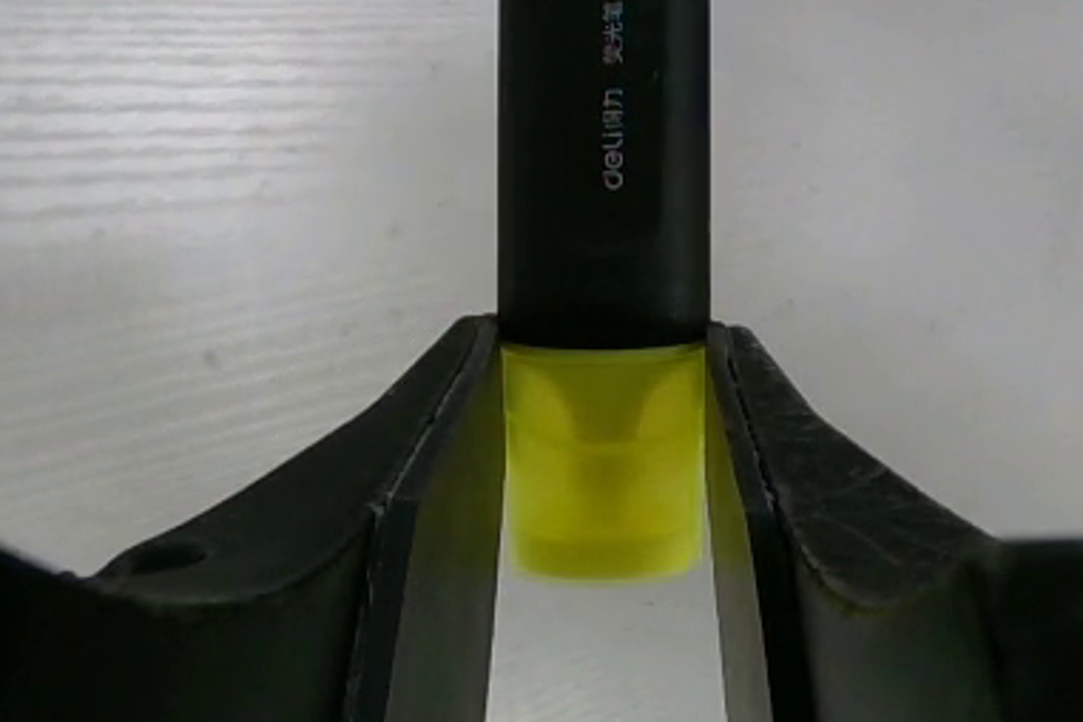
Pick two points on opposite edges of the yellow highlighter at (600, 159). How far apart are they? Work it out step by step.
Physical size ≈ 2.6 cm
Endpoints: (498, 159), (709, 159)
Apparent size = 709 − 498 = 211 px
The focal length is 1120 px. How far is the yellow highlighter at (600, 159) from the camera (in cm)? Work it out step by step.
Depth = focal length × physical size / apparent size = 1120 × 2.6 / 211 = 13.8 cm
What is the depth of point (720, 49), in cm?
34.1
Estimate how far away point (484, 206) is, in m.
0.279
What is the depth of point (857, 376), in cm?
35.1
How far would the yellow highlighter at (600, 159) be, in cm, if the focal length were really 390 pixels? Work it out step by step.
Depth = focal length × physical size / apparent size = 390 × 2.6 / 211 = 4.8 cm
